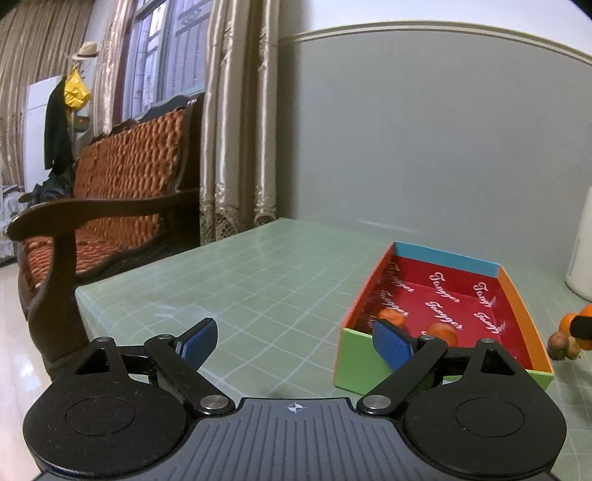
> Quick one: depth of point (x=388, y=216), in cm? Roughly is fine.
~63 centimetres.
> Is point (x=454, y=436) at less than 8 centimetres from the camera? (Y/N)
Y.
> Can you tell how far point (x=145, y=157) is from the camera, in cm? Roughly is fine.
~86 centimetres.
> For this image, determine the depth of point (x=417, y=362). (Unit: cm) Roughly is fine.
~8 centimetres.
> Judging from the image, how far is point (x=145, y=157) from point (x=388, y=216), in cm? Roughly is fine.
~85 centimetres.
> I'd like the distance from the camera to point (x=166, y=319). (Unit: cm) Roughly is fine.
~27 centimetres.
